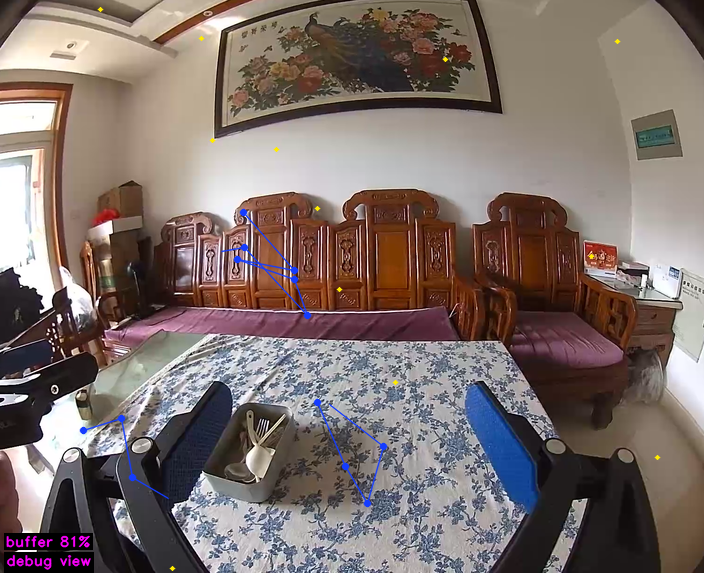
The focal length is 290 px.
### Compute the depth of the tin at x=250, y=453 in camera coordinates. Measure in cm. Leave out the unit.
40.9

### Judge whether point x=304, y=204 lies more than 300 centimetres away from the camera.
no

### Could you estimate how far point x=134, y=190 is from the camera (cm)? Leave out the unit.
175.8

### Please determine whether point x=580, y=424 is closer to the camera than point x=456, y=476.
no

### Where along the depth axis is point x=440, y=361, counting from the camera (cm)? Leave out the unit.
78.3

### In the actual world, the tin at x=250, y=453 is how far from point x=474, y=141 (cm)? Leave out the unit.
172.0

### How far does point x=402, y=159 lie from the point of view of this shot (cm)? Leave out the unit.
150.2

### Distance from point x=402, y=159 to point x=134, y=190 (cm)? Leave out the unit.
204.9

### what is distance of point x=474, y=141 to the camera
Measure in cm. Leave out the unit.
139.3

